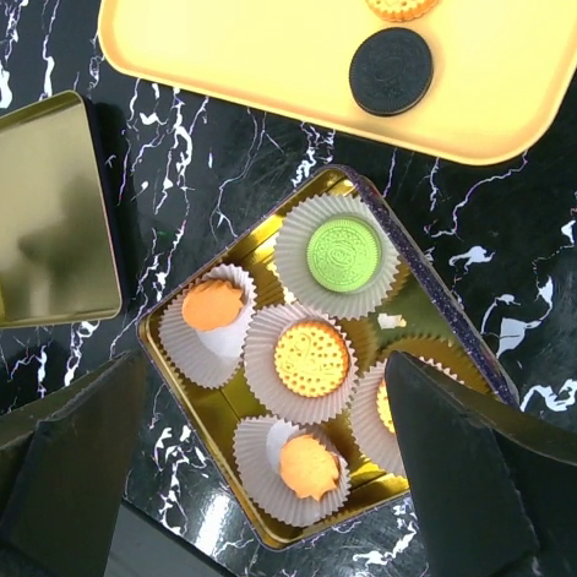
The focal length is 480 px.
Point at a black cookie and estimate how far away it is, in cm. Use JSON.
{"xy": [391, 72], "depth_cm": 26.5}
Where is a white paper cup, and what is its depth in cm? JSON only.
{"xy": [260, 437], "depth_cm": 30.9}
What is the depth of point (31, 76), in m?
0.394
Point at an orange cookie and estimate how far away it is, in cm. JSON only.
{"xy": [311, 355], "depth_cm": 30.1}
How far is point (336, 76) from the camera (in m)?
0.288
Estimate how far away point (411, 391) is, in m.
0.124
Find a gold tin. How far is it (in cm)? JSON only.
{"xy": [26, 180], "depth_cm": 40.8}
